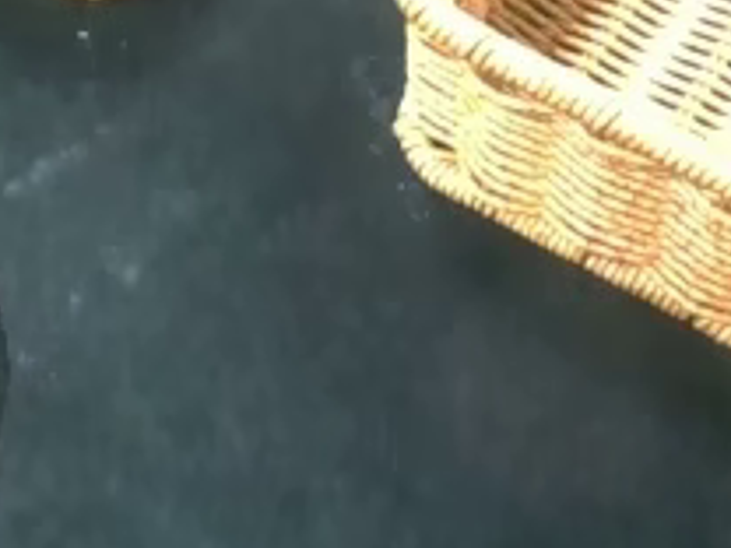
Checking point (704, 15) against point (282, 535), the one with less depth is point (282, 535).
Checking point (514, 419) against point (72, 138), the one with less depth is point (514, 419).
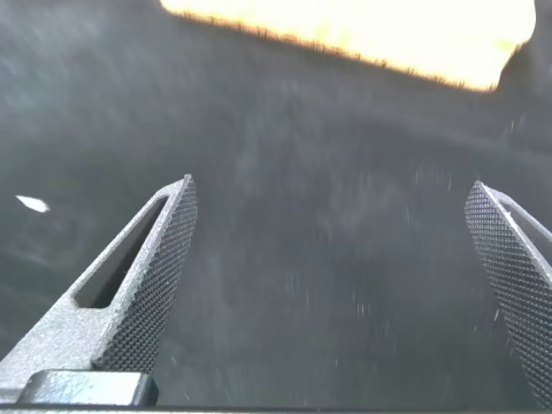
Checking point (163, 50) against point (192, 131), the one with less depth is point (192, 131).
Checking point (323, 261) against point (511, 97), the one with less depth is point (323, 261).
